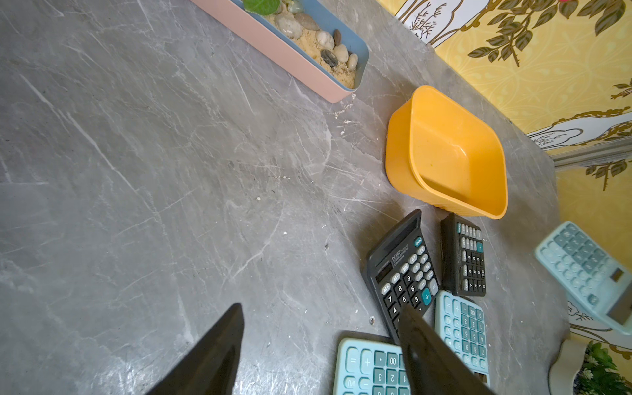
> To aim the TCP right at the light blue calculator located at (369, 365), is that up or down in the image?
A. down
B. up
A
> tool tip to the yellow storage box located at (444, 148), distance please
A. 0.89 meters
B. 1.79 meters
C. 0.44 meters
C
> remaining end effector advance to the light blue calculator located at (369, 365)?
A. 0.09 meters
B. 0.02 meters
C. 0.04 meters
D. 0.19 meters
A
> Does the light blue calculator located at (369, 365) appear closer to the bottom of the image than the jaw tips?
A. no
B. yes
B
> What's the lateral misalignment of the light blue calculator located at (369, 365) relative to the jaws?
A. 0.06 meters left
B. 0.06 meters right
B
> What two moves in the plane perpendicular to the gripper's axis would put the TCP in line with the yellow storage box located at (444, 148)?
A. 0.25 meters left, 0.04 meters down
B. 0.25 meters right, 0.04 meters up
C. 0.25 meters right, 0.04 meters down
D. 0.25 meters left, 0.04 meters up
C
